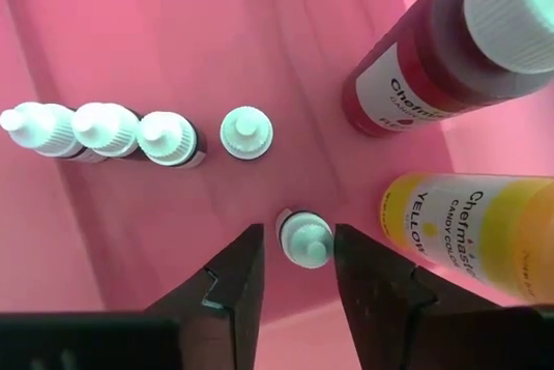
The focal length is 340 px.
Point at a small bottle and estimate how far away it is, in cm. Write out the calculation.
Pixel: (305, 237)
Edge pixels: (307, 211), (307, 267)
Apparent span = 267 - 211 = 56 px
True span ≈ 1.8 cm
Distance = focal length * true span / apparent span = 340 * 1.8 / 56 = 10.9 cm
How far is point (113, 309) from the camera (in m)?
0.145
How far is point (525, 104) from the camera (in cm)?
15.4
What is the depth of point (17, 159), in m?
0.142
